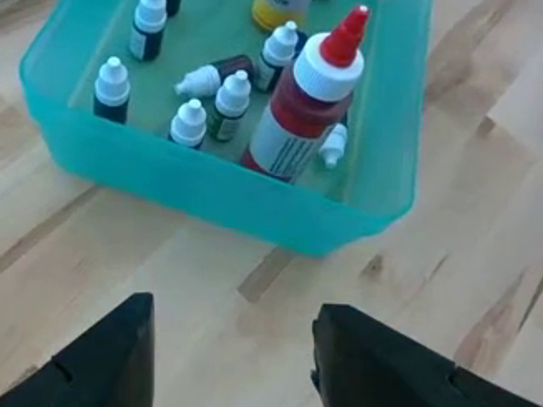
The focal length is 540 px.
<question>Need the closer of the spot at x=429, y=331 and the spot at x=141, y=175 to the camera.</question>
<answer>The spot at x=141, y=175</answer>
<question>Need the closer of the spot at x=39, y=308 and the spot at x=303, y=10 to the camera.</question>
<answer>The spot at x=39, y=308</answer>
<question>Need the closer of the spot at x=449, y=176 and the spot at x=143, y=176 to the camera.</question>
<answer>The spot at x=143, y=176</answer>
